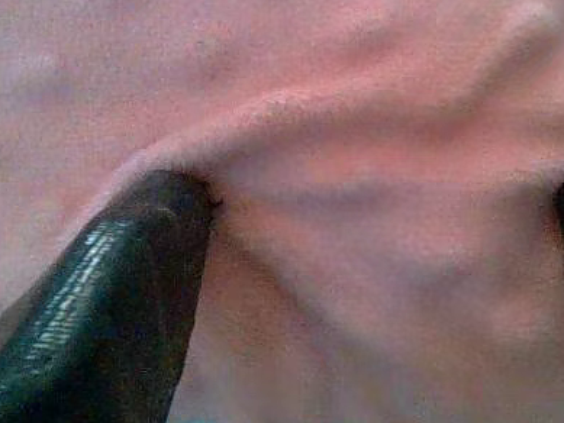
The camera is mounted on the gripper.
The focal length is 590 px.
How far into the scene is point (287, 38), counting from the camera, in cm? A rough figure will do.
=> roughly 10 cm
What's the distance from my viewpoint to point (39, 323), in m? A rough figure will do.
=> roughly 0.06 m
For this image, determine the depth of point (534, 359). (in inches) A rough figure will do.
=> roughly 4 in
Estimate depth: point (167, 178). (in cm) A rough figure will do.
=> roughly 9 cm
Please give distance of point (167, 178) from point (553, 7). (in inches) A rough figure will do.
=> roughly 3 in
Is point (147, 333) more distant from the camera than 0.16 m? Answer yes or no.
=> no
